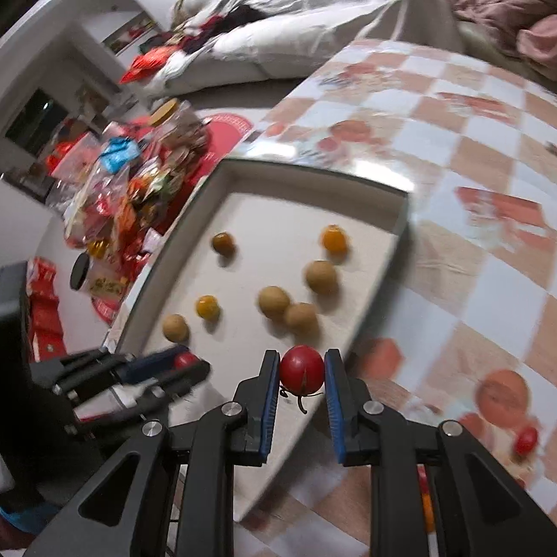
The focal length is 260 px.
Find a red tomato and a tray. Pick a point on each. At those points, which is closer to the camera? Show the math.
Red tomato: at (300, 370), depth ~ 11.4 cm
Tray: at (277, 208), depth ~ 24.8 cm
Comparison: 11.4 < 24.8
Closer: red tomato
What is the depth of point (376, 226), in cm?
20.9
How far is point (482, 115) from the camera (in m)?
0.203
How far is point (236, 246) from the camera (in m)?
0.250
